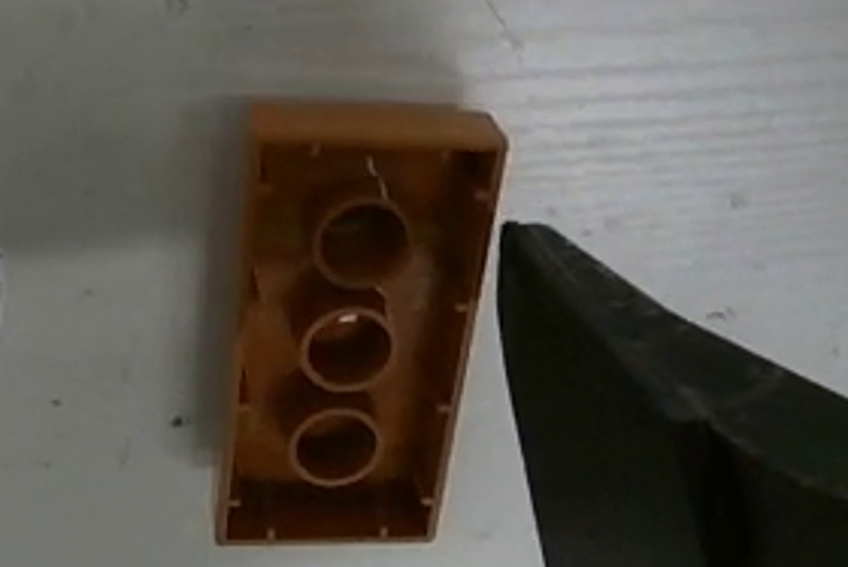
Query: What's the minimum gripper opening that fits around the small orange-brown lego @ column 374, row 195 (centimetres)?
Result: About 3.1cm.
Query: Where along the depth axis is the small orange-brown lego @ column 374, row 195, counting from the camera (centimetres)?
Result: About 14.6cm.
